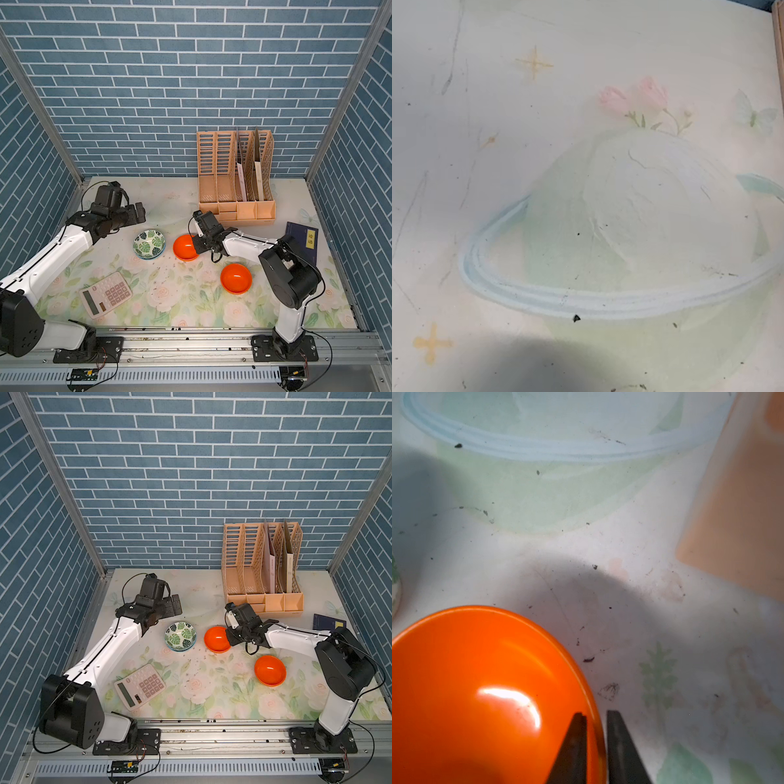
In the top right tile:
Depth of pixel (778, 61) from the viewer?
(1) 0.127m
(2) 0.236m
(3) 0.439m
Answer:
(3)
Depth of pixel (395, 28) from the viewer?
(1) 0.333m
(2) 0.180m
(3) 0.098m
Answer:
(1)
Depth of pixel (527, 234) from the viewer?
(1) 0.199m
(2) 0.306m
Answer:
(2)
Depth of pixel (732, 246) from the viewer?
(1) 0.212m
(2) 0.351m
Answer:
(2)
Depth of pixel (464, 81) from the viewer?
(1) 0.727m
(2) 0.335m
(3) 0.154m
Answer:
(2)
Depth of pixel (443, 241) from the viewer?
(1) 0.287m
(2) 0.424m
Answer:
(1)
